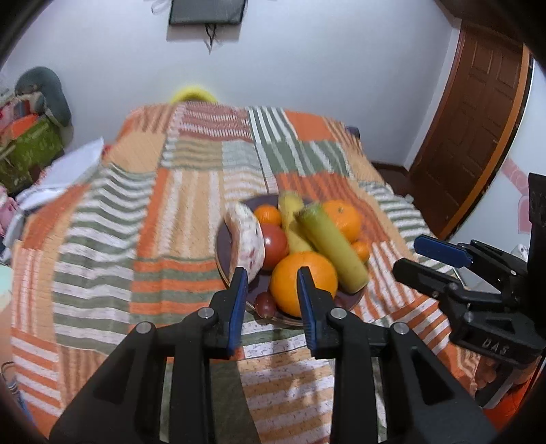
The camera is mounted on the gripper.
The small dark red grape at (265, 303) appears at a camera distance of 176 millimeters.
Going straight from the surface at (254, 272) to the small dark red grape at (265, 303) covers 30 millimeters.
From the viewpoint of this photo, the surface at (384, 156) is 1799 millimeters away.
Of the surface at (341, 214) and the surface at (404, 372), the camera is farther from the surface at (341, 214).
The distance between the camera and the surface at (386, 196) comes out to 411 millimeters.
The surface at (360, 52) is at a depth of 1004 millimeters.
